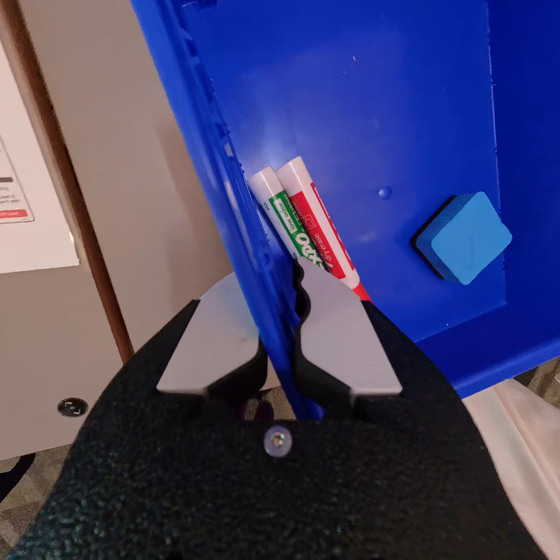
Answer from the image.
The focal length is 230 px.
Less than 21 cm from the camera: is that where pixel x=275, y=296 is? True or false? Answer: true
